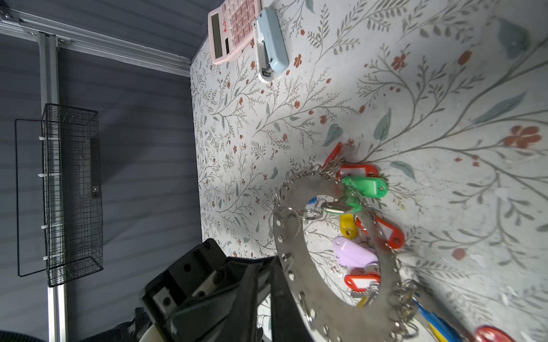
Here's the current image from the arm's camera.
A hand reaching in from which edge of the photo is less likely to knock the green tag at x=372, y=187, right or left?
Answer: Left
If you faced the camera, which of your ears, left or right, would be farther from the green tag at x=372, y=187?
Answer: Right
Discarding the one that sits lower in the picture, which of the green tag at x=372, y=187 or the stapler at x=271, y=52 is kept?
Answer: The stapler
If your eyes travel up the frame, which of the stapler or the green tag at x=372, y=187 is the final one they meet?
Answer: The stapler
